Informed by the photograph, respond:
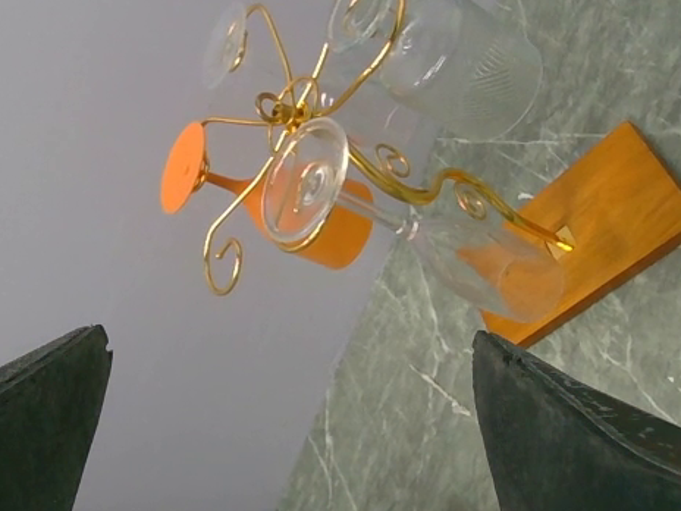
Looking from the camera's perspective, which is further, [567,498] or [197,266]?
[197,266]

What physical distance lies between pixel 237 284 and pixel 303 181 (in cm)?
40.1

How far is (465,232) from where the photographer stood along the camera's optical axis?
42.4 centimetres

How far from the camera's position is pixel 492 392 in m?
0.132

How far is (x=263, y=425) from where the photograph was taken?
0.817 m

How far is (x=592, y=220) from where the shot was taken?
0.572 metres

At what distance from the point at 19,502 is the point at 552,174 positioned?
0.616m

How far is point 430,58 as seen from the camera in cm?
34.8

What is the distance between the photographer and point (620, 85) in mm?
610

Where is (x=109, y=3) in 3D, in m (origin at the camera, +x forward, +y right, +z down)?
(0.577, -0.214, -0.232)

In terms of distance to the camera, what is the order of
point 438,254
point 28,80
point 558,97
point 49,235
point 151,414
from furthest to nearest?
1. point 151,414
2. point 558,97
3. point 49,235
4. point 28,80
5. point 438,254

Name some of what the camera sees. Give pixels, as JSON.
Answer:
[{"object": "gold rack", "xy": [301, 106]}]

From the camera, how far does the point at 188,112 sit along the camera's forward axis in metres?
0.646

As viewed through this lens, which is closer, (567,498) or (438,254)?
(567,498)

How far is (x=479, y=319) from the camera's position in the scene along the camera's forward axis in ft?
2.193

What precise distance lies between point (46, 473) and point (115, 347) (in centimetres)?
60.8

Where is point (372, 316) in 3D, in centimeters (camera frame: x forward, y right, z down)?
(80.2, 3.9, 7.7)

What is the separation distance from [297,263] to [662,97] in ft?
1.363
